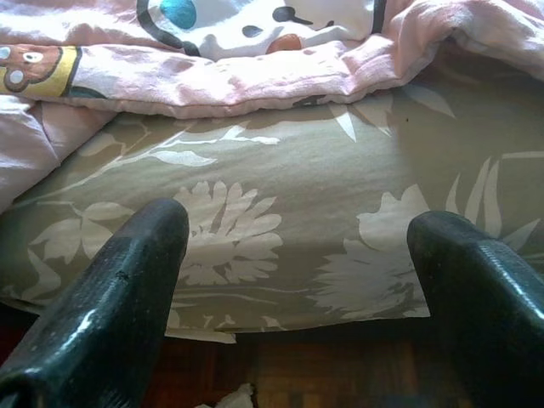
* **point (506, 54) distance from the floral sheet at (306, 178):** 128 mm
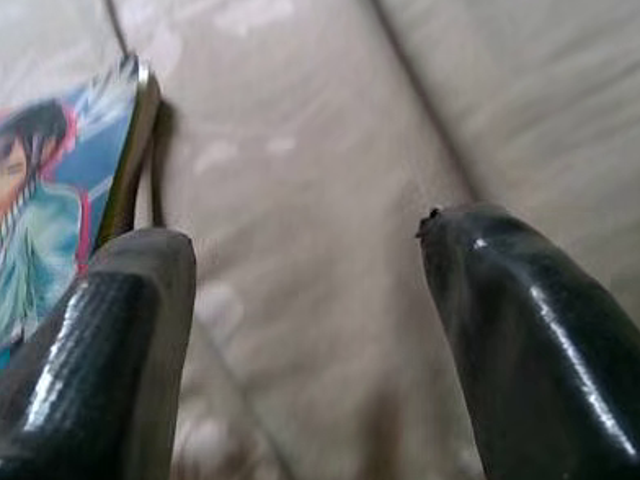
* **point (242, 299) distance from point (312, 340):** 24 mm
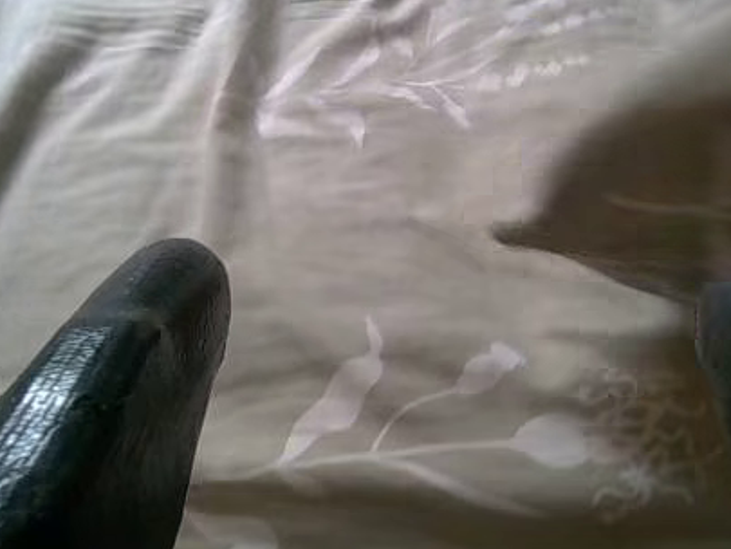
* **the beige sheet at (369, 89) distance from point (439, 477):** 220 mm
